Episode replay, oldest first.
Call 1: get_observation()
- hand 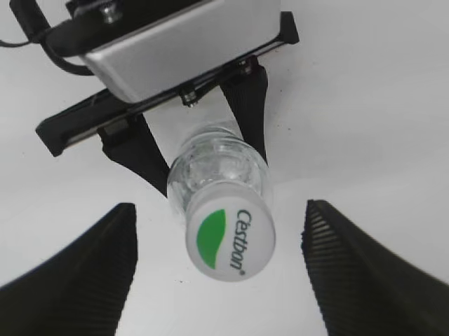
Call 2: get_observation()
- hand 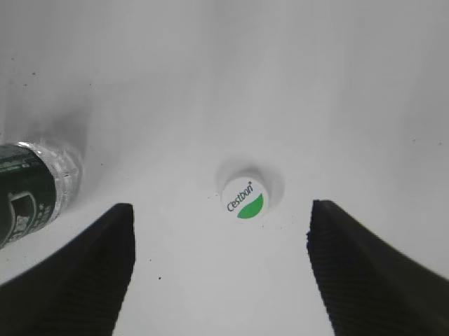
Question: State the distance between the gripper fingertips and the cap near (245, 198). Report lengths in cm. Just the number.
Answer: 8.8

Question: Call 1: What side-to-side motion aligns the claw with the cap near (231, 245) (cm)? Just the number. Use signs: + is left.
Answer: -0.3

